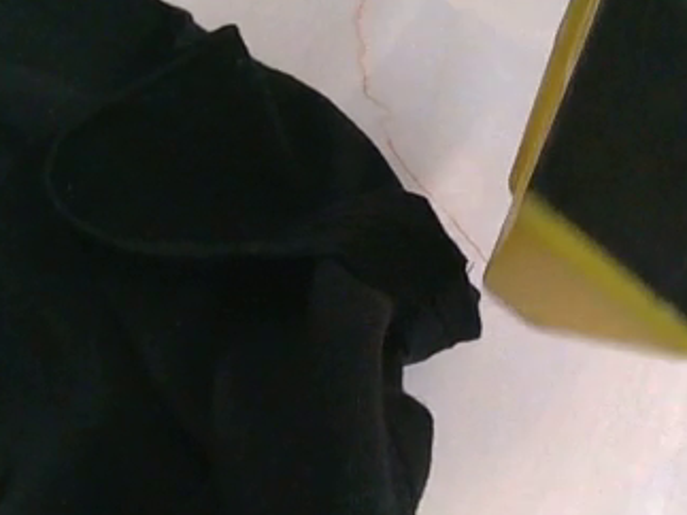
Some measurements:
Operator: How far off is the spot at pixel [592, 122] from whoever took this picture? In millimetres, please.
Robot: 104mm from the camera.
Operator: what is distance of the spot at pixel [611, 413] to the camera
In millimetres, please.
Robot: Close to 230mm.
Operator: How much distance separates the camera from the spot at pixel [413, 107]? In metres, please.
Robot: Estimated at 0.301m.
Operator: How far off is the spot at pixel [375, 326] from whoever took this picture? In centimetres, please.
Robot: That's 16.5cm.
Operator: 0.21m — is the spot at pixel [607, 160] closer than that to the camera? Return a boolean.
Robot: True
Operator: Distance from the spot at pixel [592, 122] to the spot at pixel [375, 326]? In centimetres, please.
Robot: Approximately 7.3cm.
